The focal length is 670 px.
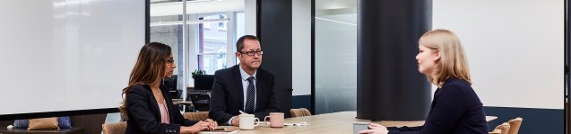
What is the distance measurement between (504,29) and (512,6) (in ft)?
0.84

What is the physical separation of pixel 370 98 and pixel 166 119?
1.88 metres

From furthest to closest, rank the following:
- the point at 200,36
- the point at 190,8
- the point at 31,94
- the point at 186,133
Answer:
1. the point at 200,36
2. the point at 190,8
3. the point at 31,94
4. the point at 186,133

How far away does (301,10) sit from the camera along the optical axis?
9.10 m

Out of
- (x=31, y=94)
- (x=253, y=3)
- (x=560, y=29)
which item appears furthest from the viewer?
(x=253, y=3)

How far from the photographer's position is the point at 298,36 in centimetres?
908

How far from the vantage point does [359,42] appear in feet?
17.8

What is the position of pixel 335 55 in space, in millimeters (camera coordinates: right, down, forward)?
(636, -149, 8744)

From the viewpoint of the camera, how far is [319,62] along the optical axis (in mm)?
8799

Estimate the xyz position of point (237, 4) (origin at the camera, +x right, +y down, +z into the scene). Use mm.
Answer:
(-1080, -1395, 14886)

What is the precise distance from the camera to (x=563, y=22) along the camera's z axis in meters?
7.27

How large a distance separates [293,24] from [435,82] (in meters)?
5.87

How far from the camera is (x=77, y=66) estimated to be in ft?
15.5

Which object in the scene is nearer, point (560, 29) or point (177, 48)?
point (560, 29)

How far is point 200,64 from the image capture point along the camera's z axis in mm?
19624

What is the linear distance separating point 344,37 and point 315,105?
3.17ft

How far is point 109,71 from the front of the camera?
5.11 m

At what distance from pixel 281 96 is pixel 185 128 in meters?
5.24

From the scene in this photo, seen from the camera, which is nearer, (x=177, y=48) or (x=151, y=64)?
(x=151, y=64)

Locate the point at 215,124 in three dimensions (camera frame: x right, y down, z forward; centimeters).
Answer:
(-40, 33, 383)

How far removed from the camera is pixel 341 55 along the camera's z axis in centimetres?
874

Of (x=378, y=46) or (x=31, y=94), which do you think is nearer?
(x=31, y=94)

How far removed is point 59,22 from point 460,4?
15.7ft
